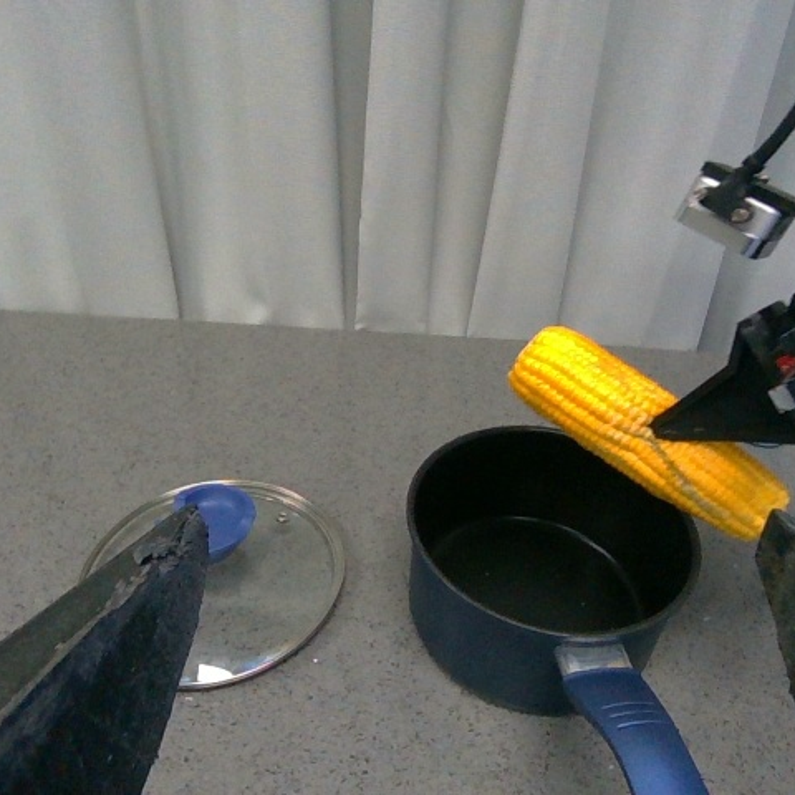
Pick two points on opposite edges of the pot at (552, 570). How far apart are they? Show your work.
Actual span ≈ 14.7 cm
Edges: (413, 615), (678, 607)
Span in pixels = √((678 - 413)² + (615 - 607)²) = 265 px
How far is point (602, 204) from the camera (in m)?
0.660
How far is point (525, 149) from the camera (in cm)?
60.5
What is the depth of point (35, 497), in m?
0.490
